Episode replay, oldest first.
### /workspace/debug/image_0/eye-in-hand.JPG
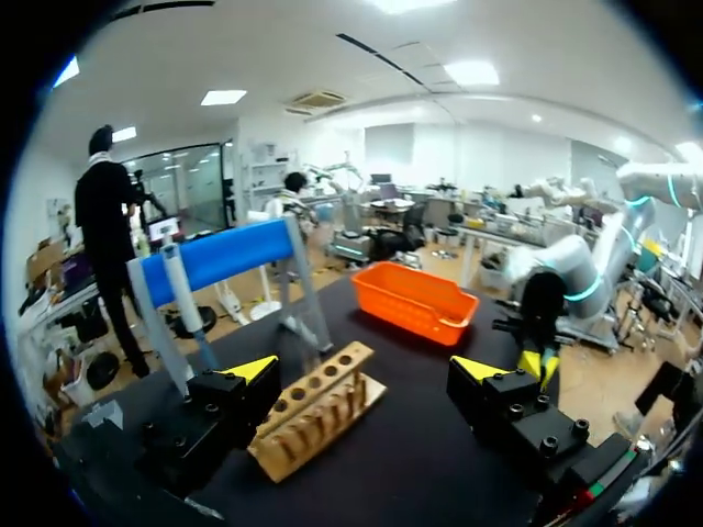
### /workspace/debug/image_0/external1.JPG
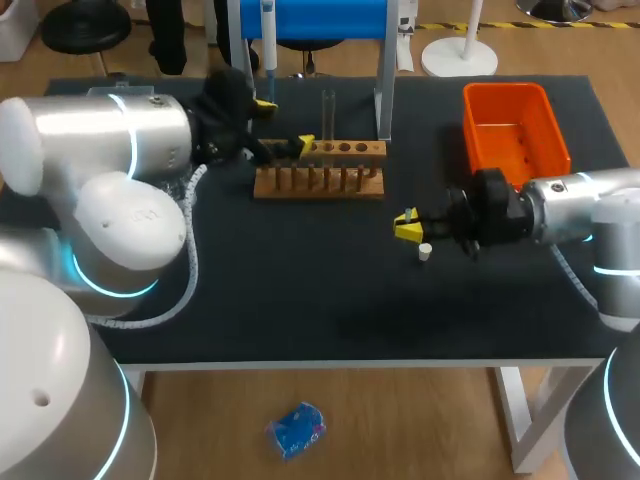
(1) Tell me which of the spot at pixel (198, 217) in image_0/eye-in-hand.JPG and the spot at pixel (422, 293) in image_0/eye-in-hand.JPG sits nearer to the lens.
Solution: the spot at pixel (422, 293) in image_0/eye-in-hand.JPG
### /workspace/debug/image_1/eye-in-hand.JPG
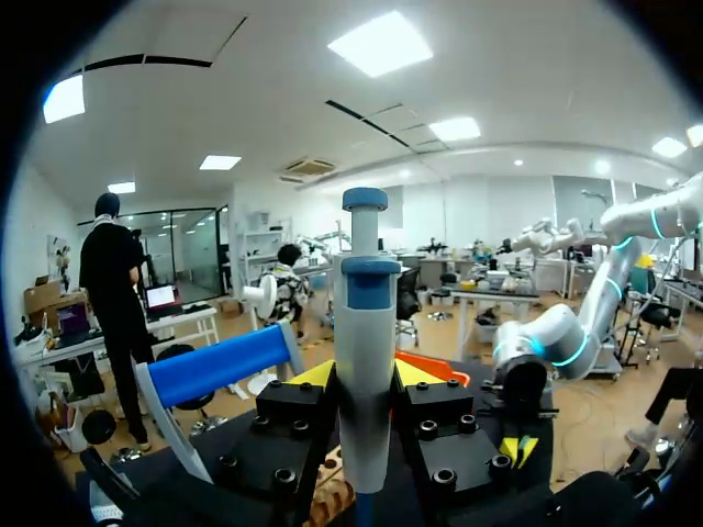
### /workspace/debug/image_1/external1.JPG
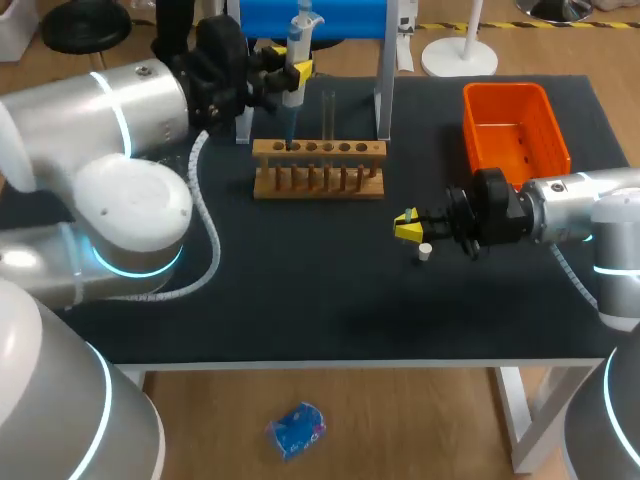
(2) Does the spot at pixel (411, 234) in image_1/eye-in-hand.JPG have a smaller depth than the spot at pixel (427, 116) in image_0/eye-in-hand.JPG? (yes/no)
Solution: no
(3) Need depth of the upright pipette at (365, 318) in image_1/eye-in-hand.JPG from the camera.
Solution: ~0.09 m
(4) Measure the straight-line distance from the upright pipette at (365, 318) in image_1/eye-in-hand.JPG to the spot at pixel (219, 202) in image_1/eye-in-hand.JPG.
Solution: ~6.26 m
